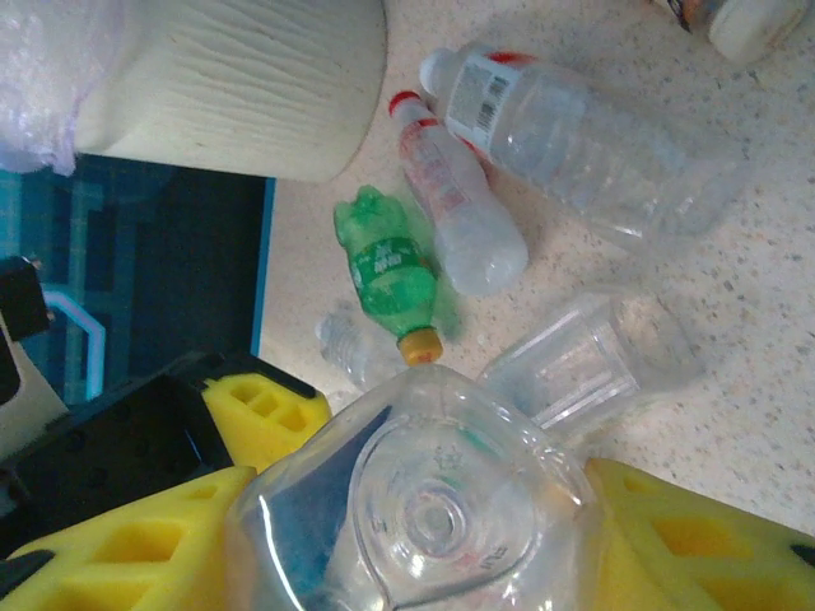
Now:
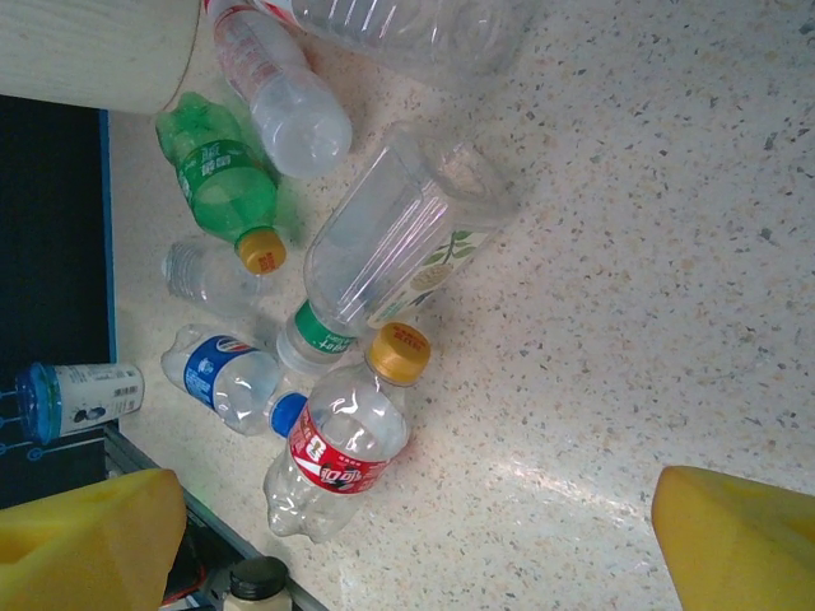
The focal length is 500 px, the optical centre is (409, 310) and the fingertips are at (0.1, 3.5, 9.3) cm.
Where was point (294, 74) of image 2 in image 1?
[479, 205]
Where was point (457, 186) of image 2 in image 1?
[642, 354]
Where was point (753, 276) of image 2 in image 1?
out of view
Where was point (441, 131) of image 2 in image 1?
[621, 275]
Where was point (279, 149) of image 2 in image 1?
[458, 275]
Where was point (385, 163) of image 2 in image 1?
[574, 329]
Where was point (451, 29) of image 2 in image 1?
[664, 213]
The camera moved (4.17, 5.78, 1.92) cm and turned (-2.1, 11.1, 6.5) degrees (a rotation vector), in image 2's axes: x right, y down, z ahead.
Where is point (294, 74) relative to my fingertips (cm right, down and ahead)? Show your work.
In image 1: (479, 205)
Lens distortion: small
Corrected for the turn = (479, 205) rotated by (2.1, -11.1, -6.5) degrees = (369, 185)
Shift in y = 185 - 74 = 111 px
Pixels from centre = 185 - 310 = -125 px
Depth = (focal length * move down - pixels from centre * move ahead) / shift = (500 * 5.78 - (-125) * 1.92) / 111 = (2890 - (-240)) / 111 = 3130 / 111 = 28.2 cm
Right of the camera = (x - centre x) * depth / focal length = (294 - 409) * 28.2 / 500 = -6.5 cm
Down from the camera = (y - centre y) * depth / focal length = (74 - 310) * 28.2 / 500 = -13.3 cm
From the fingertips = (right, down, depth) - fingertips = (-6.5, -13.3, 28.2) - (0.1, 3.5, 9.3) = (-6.6, -16.8, 18.9) cm
Between the fingers? no
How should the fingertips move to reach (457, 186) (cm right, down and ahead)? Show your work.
In image 1: (642, 354)
Lens distortion: small
Corrected for the turn = (642, 354) rotated by (2.1, -11.1, -6.5) degrees = (535, 314)
Shift in y = 314 - 186 = 128 px
Pixels from centre = 314 - 310 = 4 px
Depth = (focal length * move down - pixels from centre * move ahead) / shift = (500 * 5.78 - 4 * 1.92) / 128 = (2890 - 7.68) / 128 = 2882.32 / 128 = 22.5 cm
Right of the camera = (x - centre x) * depth / focal length = (457 - 409) * 22.5 / 500 = 2.2 cm
Down from the camera = (y - centre y) * depth / focal length = (186 - 310) * 22.5 / 500 = -5.6 cm
From the fingertips = (right, down, depth) - fingertips = (2.2, -5.6, 22.5) - (0.1, 3.5, 9.3) = (2.1, -9.1, 13.2) cm
Between the fingers? no
